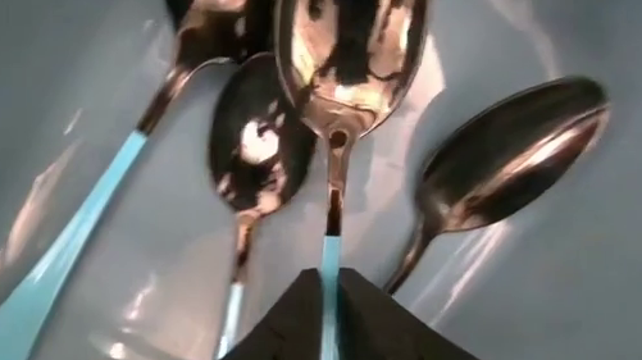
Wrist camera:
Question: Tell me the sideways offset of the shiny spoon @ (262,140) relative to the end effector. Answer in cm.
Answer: 1.7 centimeters left

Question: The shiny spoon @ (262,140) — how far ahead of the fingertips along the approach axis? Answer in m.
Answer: about 0.033 meters

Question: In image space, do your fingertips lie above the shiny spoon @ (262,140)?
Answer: no

